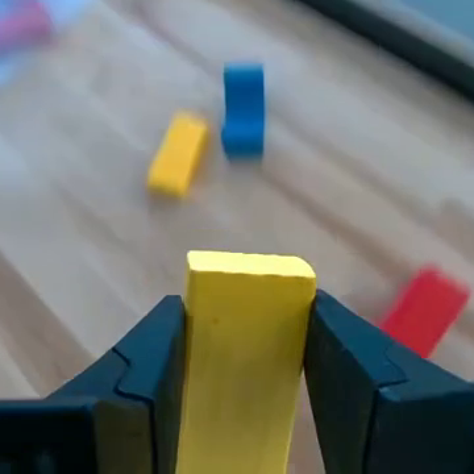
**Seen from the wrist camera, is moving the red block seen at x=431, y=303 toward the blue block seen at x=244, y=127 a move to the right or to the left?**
left

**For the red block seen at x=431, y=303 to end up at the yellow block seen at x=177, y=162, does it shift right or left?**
left

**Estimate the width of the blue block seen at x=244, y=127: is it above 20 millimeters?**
yep

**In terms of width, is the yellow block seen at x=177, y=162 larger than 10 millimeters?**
yep

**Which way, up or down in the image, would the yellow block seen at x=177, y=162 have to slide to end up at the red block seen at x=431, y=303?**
down

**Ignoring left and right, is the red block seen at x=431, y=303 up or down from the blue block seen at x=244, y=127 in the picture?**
down

